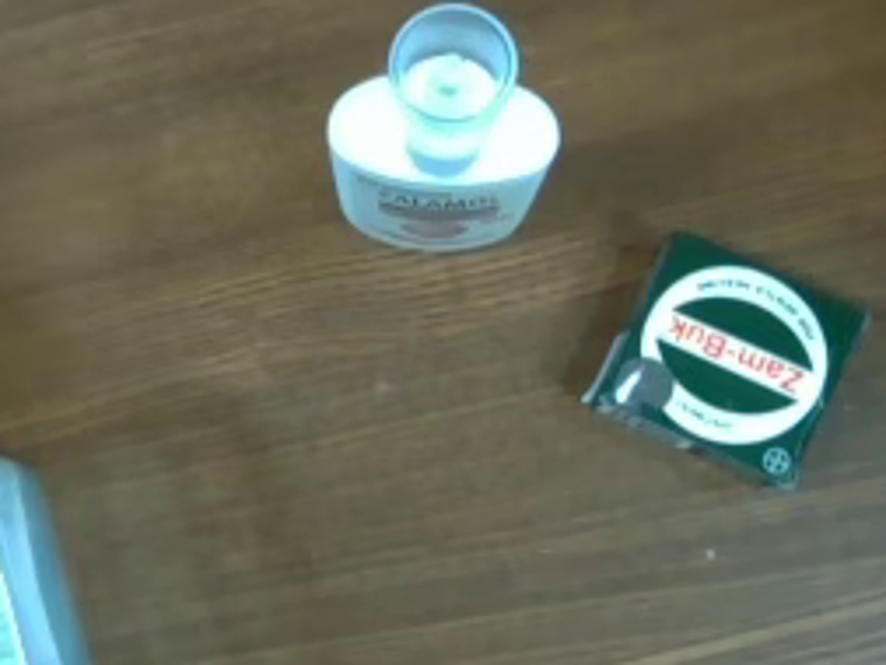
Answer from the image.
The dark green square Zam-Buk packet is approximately 6.3 cm in width.
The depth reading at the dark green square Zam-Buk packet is 35.7 cm.
